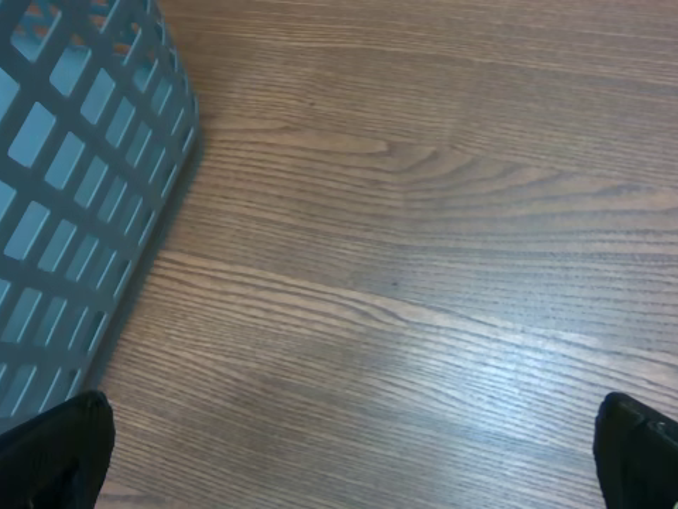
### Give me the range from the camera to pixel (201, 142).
38.3 centimeters.

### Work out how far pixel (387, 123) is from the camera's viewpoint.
36.8 centimeters.

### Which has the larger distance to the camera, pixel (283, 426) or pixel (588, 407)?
Pixel (283, 426).

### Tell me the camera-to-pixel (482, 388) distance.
29.8 centimeters.

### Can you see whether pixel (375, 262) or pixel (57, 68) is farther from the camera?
Pixel (375, 262).

